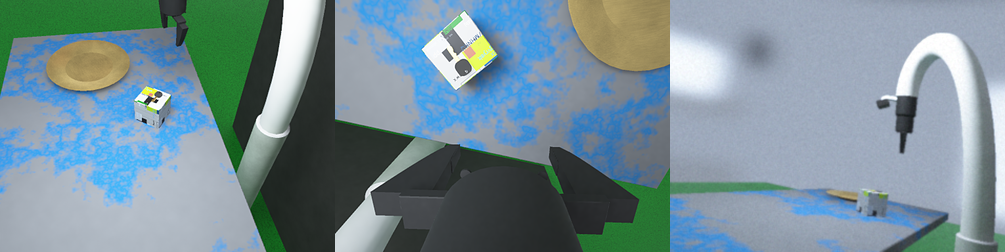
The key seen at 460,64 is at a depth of 263 mm.
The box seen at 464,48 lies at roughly 260 mm from the camera.
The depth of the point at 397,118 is 363 mm.
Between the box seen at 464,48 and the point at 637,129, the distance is 342 mm.
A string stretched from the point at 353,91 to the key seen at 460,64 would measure 214 mm.
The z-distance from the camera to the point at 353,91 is 345 mm.
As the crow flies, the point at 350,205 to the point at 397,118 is 433 mm.
